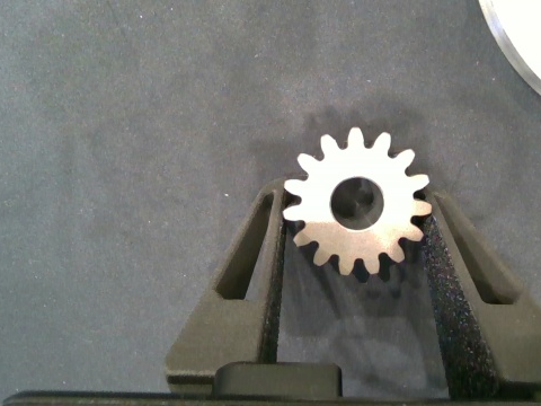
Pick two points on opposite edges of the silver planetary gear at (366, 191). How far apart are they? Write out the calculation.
Actual size ≈ 3.9 cm
Edge pixels: (315, 241), (410, 151)
Size in the image = √((410 − 315)² + (241 − 151)²) = 131 px
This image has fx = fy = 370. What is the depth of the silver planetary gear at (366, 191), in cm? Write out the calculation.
Depth = focal length × actual size ÷ size in the image = 370 × 3.9 ÷ 131 = 11.0 cm
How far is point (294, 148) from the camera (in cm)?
12.6
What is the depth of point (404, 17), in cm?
12.0
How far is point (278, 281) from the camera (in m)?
0.092
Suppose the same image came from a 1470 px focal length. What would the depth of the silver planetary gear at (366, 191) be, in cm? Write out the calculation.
Depth = focal length × actual size ÷ size in the image = 1470 × 3.9 ÷ 131 = 43.8 cm
